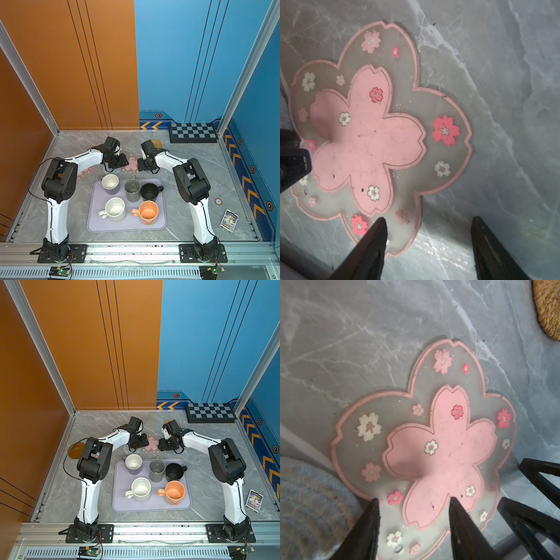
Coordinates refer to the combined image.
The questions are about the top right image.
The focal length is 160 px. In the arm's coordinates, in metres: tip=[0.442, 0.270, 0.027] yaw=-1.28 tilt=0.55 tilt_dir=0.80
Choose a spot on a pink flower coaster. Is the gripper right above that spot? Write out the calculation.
Pink flower coaster: pixel (367, 140)
Where the gripper would land: (431, 216)
Offset right in the picture: about -0.049 m
Offset up in the picture: about 0.047 m
Picture right, in the arm's axes = (cos(yaw), sin(yaw)) = (cos(-1.28), sin(-1.28)) = (0.287, -0.958)
Picture up, in the arm's axes = (-sin(yaw), cos(yaw)) = (0.958, 0.287)
Move = offset right * picture right + offset up * picture up = -0.049 * (0.287, -0.958) + 0.047 * (0.958, 0.287) = (0.031, 0.060) m
Goal = tip + move = (0.442, 0.270) + (0.031, 0.060) = (0.473, 0.330) m
Distance to move = sqrt(0.031^2 + 0.060^2) = 0.068 m
Lined up (within 0.02 m)? 0.068 >= 0.02, so no
